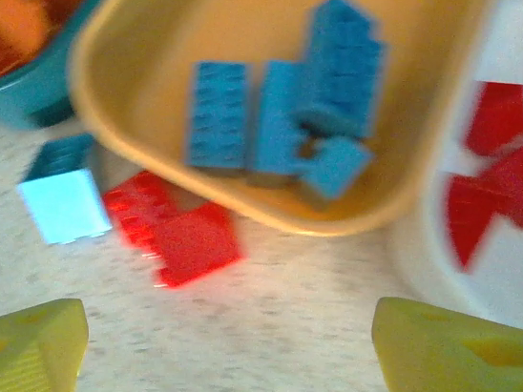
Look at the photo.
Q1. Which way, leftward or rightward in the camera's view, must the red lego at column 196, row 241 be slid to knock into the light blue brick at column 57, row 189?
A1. Leftward.

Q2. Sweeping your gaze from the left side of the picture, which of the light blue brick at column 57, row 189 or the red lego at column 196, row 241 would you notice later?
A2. The red lego.

